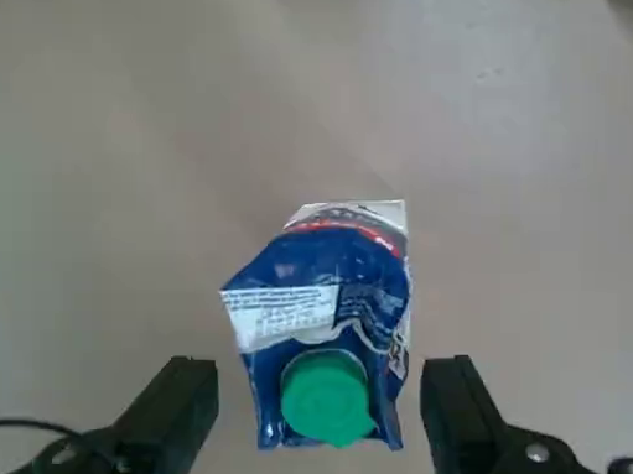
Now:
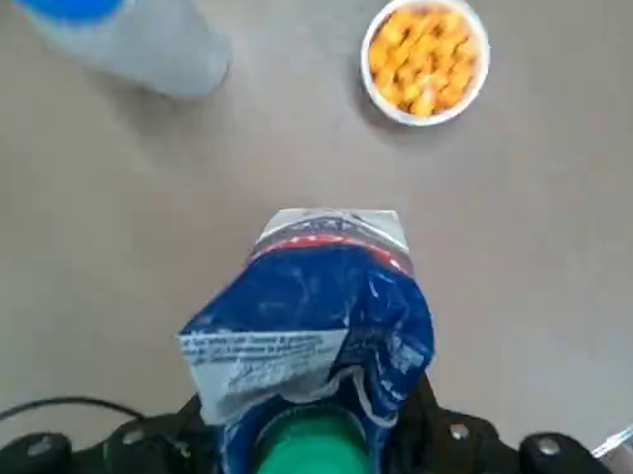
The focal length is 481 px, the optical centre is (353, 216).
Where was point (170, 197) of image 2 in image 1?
[292, 54]
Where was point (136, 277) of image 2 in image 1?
[219, 164]
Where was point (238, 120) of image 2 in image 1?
out of view
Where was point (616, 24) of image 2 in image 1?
out of view
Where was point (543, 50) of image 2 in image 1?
out of view
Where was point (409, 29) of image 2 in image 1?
out of view
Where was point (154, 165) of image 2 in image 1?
[279, 2]
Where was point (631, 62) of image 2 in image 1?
out of view
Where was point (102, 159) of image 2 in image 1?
out of view
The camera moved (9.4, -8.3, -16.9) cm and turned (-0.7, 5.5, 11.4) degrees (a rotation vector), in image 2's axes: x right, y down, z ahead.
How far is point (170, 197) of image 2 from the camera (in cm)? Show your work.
Match in image 1: (292, 54)
Lens distortion: small
With the camera's turn undone = (292, 54) rotated by (0.7, -5.5, -11.4) degrees = (212, 64)
Parallax in y = 64 − 197 = -133 px
Pixels from centre = 64 − 216 = -152 px
Depth = (focal length × move down − pixels from centre × move ahead) ÷ parallax = (481 × (-8.3) − (-152) × (-16.9)) ÷ (-133) = (-3992.3 − 2568.8) ÷ (-133) = -6561.1 ÷ (-133) = 49.3 cm
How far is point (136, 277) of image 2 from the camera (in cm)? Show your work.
Match in image 1: (219, 164)
Lens distortion: small
With the camera's turn undone = (219, 164) rotated by (0.7, -5.5, -11.4) degrees = (159, 189)
Parallax in y = 189 − 277 = -88 px
Pixels from centre = 189 − 216 = -27 px
Depth = (focal length × move down − pixels from centre × move ahead) ÷ parallax = (481 × (-8.3) − (-27) × (-16.9)) ÷ (-88) = (-3992.3 − 456.3) ÷ (-88) = -4448.6 ÷ (-88) = 50.6 cm
